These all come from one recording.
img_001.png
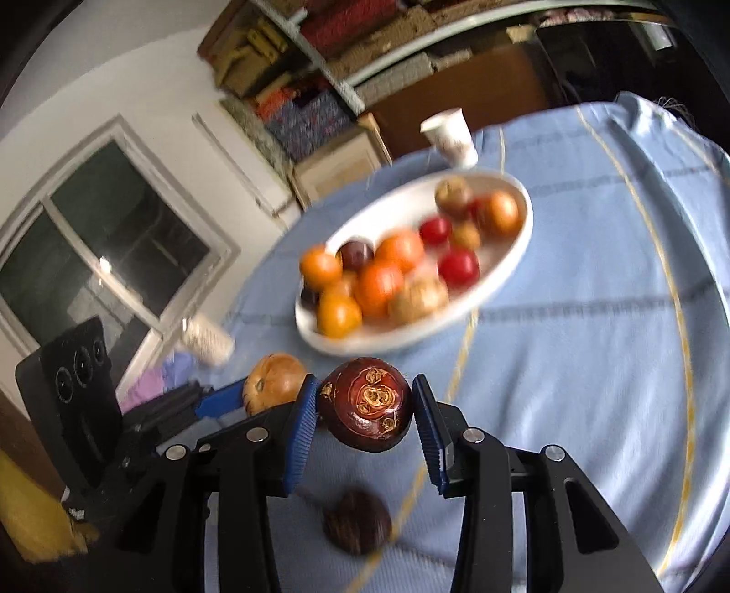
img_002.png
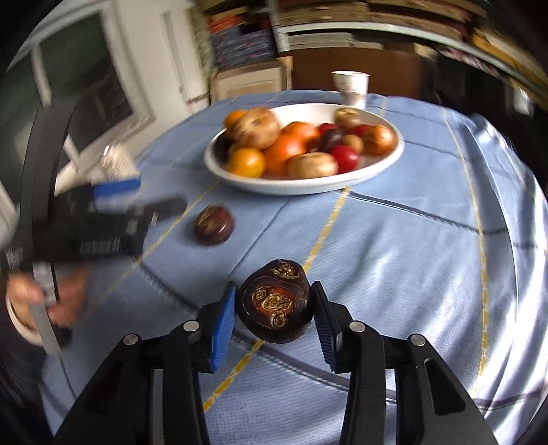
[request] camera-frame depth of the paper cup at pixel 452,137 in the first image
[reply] 350 millimetres.
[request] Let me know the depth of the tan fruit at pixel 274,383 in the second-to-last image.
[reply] 148 millimetres.
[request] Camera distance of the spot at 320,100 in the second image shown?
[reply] 445 millimetres.
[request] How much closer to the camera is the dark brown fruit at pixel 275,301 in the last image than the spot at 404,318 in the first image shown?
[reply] 89 millimetres.
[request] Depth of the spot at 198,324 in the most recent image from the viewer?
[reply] 77 millimetres.
